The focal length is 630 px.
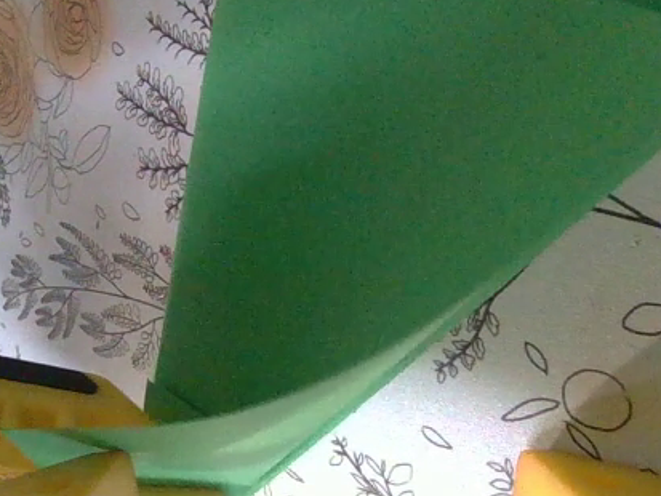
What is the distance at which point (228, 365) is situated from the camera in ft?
0.422

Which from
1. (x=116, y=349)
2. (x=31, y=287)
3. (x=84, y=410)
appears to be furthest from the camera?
(x=31, y=287)

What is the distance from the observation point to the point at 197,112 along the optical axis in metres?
0.124

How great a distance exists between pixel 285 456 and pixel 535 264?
64mm

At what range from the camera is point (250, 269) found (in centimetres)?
12.0

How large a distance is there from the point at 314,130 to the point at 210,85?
28mm

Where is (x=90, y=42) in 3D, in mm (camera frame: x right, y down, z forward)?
(-56, -48, 145)

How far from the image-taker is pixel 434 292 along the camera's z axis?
0.095 m

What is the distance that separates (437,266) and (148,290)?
3.19 inches

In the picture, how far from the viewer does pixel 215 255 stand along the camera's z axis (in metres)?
0.126

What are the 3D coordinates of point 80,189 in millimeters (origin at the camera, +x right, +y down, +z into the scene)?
(-64, -15, 159)

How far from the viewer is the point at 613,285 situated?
0.266 ft

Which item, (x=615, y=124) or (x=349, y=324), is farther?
(x=349, y=324)

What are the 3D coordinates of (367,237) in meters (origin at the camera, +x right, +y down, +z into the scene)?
(0.006, -0.002, 0.100)

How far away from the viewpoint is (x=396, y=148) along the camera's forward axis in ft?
0.310

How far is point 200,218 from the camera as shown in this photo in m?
0.128

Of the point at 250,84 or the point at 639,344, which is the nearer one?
the point at 639,344

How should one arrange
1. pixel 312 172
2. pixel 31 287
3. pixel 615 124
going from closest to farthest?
pixel 615 124, pixel 312 172, pixel 31 287

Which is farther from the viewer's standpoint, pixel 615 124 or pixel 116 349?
pixel 116 349

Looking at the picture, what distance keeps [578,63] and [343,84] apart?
36mm

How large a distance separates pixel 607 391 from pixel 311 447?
0.188 feet

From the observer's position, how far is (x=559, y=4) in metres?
0.077

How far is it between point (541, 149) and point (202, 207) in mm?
71
